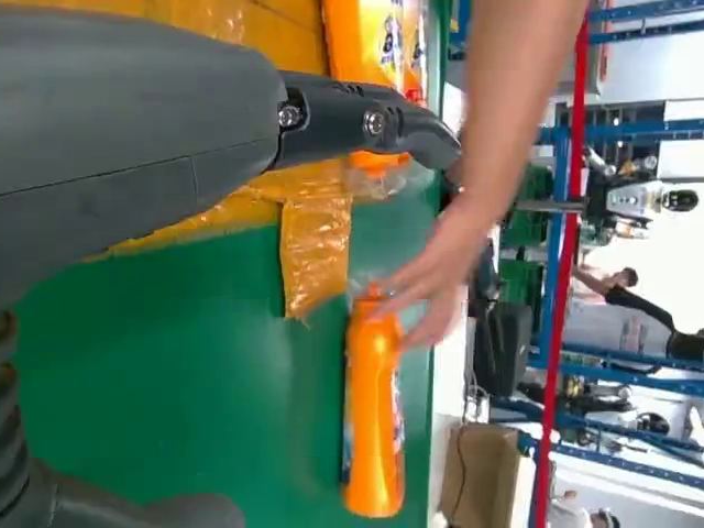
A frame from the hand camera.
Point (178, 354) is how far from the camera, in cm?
36.3 cm
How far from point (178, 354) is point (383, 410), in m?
0.275 m
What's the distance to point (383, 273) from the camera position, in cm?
66.9 cm
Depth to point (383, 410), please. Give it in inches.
21.7 in
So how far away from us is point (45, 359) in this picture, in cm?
27.3 cm
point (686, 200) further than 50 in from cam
yes
